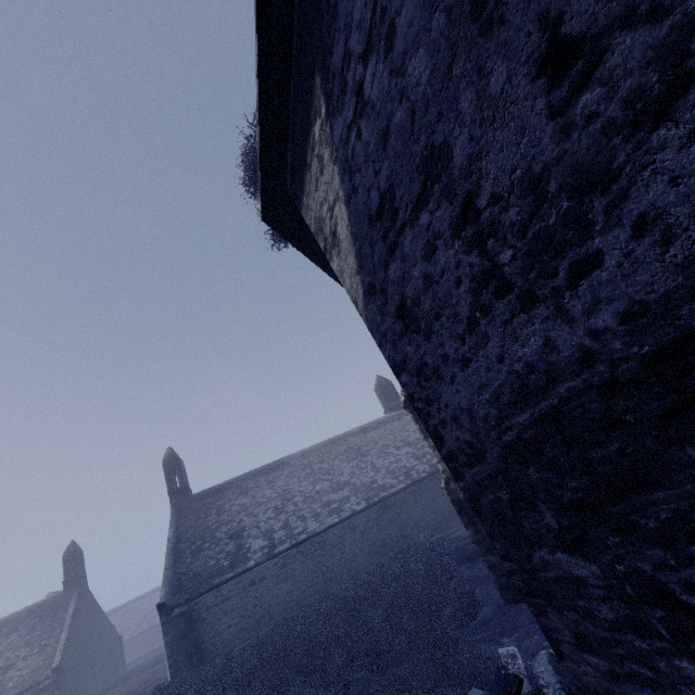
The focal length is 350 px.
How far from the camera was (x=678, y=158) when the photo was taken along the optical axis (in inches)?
58.8

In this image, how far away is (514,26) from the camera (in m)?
1.92

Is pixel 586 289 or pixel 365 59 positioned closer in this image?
pixel 586 289

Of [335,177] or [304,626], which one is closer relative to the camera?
[335,177]

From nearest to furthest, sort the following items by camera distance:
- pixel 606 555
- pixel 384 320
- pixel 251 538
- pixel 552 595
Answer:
pixel 606 555
pixel 552 595
pixel 384 320
pixel 251 538

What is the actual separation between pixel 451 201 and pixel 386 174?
0.93m

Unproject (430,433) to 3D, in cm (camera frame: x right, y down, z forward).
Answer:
(93, 97, 390)

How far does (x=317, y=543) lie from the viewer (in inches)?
782

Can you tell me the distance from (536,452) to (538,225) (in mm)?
1632

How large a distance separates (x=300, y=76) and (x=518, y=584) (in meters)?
6.08

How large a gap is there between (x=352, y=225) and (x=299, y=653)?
9.55 meters

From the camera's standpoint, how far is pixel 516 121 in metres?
2.06

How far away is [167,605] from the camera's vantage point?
55.8ft

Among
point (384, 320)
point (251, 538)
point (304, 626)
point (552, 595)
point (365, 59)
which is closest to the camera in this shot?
point (552, 595)

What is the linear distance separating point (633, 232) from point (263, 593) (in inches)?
869

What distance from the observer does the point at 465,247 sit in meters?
2.68

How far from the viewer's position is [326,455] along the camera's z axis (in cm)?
2758

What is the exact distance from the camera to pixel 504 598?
6297mm

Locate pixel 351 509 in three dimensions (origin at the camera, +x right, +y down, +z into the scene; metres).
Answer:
(0.23, 9.91, 21.20)

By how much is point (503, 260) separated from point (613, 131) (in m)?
0.88

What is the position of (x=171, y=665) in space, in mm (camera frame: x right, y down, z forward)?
(-8089, 14561, 15930)

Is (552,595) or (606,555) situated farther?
(552,595)

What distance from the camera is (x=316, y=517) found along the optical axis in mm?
21141
